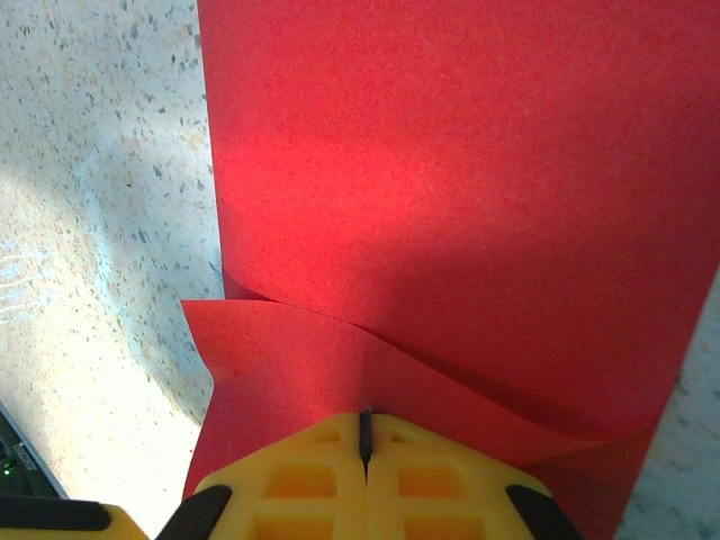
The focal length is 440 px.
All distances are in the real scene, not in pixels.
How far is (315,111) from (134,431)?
17.9 centimetres

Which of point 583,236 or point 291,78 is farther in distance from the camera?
point 291,78

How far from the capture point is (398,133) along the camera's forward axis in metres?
0.072

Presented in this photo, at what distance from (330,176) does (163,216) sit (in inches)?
2.67

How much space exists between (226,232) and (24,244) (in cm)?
19.0

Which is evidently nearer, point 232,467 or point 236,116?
point 232,467

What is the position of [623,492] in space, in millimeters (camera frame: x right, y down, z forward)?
(38, 31, 63)

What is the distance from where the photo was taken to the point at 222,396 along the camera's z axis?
0.414ft

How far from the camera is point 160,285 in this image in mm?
140

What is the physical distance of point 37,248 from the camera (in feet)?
0.714

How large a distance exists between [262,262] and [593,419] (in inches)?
2.87

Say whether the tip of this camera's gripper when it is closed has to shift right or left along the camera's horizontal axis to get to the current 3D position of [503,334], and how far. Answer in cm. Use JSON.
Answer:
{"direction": "right", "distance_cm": 2.1}

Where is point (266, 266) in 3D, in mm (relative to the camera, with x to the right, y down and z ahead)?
(-22, -2, 102)

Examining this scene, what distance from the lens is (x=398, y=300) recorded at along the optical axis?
0.265 feet

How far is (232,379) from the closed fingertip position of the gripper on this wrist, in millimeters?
47

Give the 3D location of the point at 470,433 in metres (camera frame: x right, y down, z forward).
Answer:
(0.019, 0.028, 0.078)

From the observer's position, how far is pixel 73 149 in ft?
0.514

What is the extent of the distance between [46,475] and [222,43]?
1.441 feet

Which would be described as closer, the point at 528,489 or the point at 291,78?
the point at 528,489

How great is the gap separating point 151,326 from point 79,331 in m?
0.083

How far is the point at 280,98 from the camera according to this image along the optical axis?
8.6 centimetres

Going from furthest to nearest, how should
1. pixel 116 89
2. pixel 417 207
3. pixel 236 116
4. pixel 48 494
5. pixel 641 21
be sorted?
pixel 48 494, pixel 116 89, pixel 236 116, pixel 417 207, pixel 641 21

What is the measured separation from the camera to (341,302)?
90 mm

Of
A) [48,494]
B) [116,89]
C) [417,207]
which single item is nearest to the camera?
[417,207]

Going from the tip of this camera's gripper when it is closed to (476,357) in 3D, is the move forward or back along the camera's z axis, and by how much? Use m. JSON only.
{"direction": "back", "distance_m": 0.019}

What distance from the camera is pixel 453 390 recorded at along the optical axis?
3.08 inches

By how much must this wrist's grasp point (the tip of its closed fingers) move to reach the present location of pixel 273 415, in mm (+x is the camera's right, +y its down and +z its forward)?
(-24, 2, 21)
